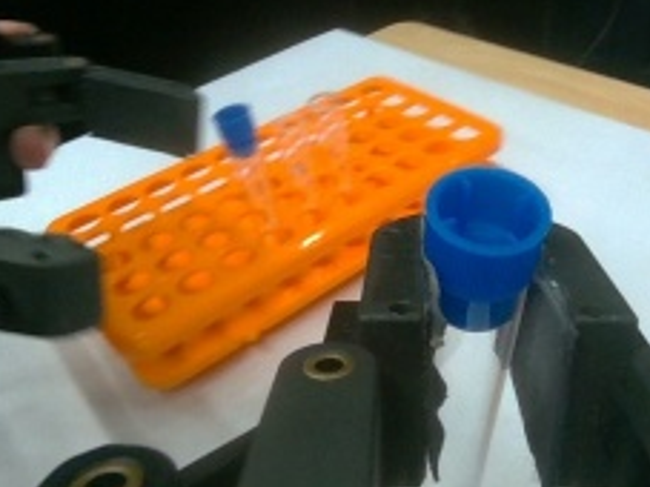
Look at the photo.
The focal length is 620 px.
Estimate how far from the lens the spot at pixel (316, 310) is. -> around 33.9 centimetres
Estimate how far from the lens the spot at pixel (136, 27) is. -> around 114.3 centimetres
Estimate how far from the lens the spot at pixel (568, 124) is. -> around 44.0 centimetres
Estimate how far from the lens the spot at pixel (645, 434) is. -> around 6.1 centimetres
Estimate how far from the lens the spot at pixel (279, 41) is. -> around 139.0 centimetres
Estimate how far from the lens the spot at pixel (87, 436) is. -> around 30.2 centimetres
